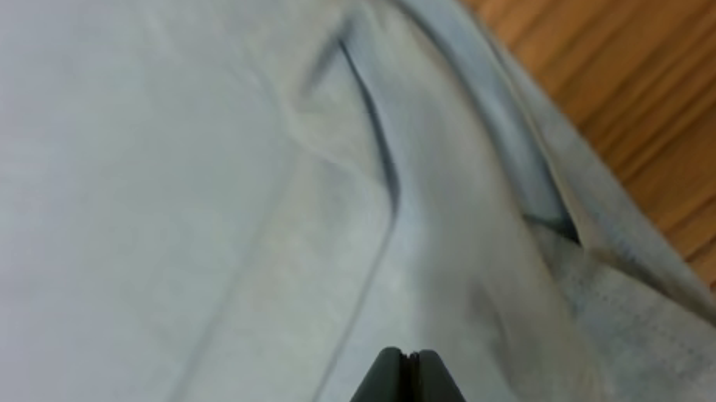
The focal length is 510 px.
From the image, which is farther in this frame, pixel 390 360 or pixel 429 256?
pixel 429 256

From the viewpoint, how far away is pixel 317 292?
0.180 metres

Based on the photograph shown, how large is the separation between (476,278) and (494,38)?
0.076 meters

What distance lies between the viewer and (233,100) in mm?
178

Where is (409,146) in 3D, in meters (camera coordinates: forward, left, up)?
(0.160, -0.017, 0.017)

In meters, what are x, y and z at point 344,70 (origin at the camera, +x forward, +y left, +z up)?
(0.165, 0.004, 0.043)

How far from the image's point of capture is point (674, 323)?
145 millimetres

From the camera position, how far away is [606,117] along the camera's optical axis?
5.65 inches

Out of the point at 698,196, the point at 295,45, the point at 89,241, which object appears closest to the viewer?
the point at 698,196

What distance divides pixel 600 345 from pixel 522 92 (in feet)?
0.273

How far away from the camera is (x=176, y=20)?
0.590 ft

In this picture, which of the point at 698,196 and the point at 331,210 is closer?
the point at 698,196

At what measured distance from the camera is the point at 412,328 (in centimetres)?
17.2

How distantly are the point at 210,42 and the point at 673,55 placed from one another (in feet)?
0.484

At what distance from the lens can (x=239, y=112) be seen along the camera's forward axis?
17.8 cm

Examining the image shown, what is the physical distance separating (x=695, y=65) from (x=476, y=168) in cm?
6.9

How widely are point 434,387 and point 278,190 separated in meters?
0.115

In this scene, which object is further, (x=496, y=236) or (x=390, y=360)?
(x=496, y=236)

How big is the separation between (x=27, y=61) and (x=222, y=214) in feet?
0.316

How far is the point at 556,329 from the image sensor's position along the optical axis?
0.154m

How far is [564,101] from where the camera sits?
0.480ft

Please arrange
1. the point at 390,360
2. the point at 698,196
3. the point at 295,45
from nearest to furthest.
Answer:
the point at 390,360 → the point at 698,196 → the point at 295,45

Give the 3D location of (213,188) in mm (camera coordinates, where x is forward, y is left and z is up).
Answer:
(186, 51, 5)
